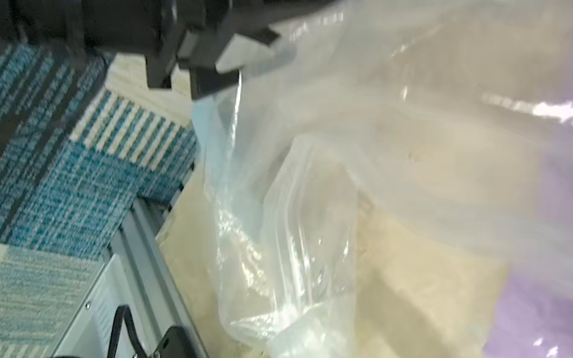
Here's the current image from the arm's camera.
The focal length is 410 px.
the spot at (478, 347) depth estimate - 218 mm
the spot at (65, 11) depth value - 202 mm
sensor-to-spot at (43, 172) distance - 553 mm
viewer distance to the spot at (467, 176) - 255 mm
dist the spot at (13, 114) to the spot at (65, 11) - 364 mm
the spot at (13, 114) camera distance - 512 mm
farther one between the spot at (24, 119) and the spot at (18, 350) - The spot at (18, 350)
